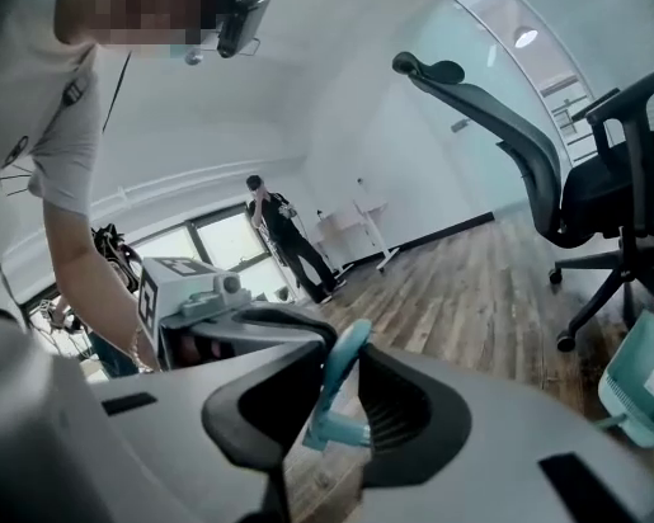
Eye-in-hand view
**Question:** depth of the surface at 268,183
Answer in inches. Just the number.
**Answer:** 116.3

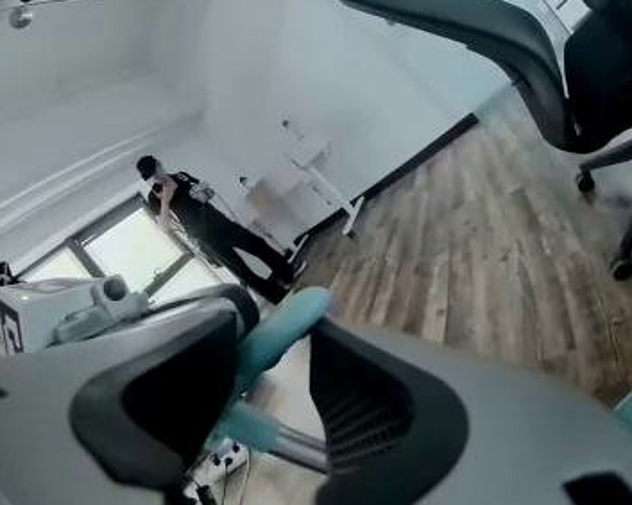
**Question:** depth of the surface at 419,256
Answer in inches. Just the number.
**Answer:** 53.2

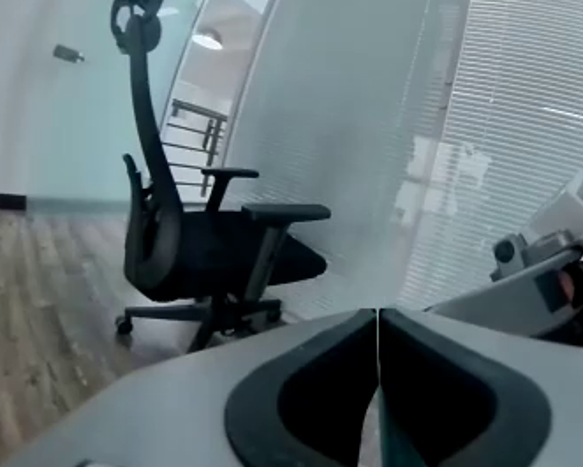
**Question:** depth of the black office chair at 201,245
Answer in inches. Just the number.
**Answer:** 31.6

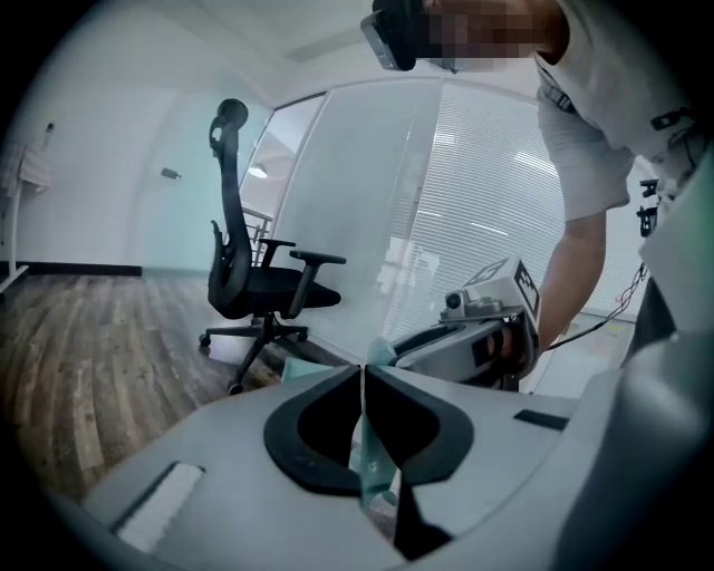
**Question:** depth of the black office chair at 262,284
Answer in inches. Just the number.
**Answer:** 25.7

